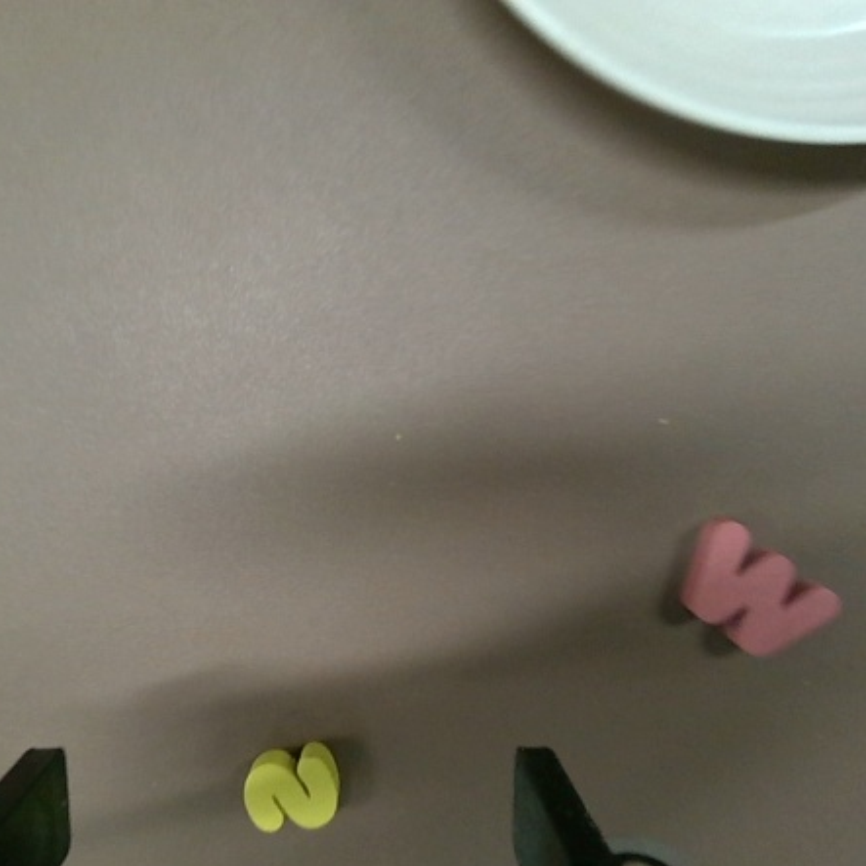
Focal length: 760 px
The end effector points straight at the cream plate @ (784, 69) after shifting 10.7cm right and 15.1cm up.
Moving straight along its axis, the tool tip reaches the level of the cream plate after 1.2cm.
